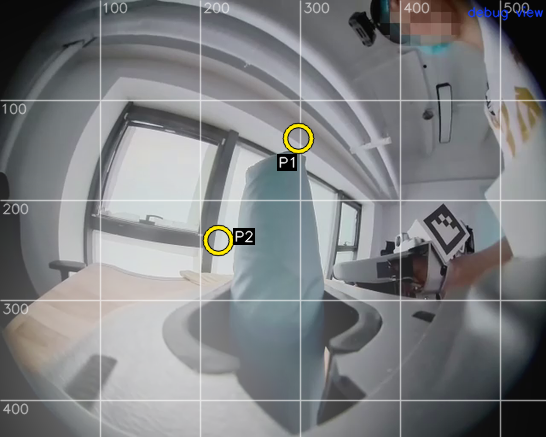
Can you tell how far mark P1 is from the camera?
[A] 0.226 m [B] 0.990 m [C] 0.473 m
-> [B]
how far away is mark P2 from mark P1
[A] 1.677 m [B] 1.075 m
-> [B]
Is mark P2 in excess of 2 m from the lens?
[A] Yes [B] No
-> [B]
